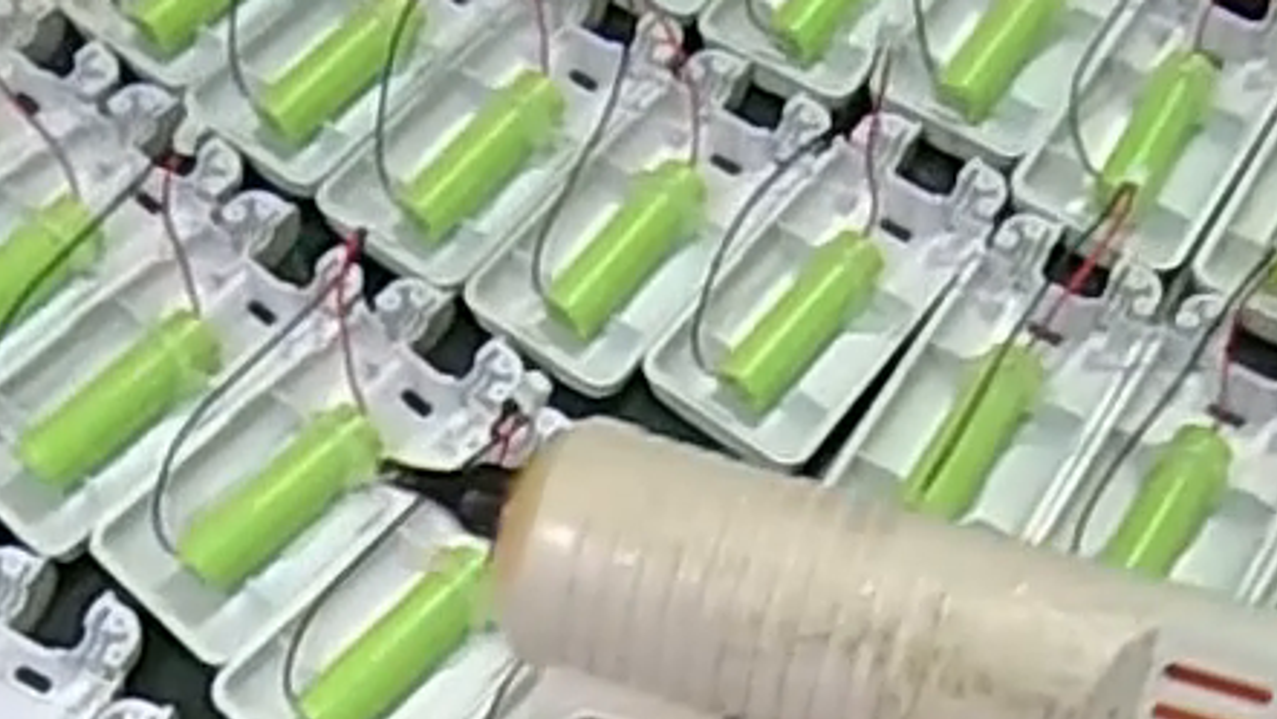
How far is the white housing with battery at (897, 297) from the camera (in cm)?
40.4
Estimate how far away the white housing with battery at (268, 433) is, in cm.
38.5
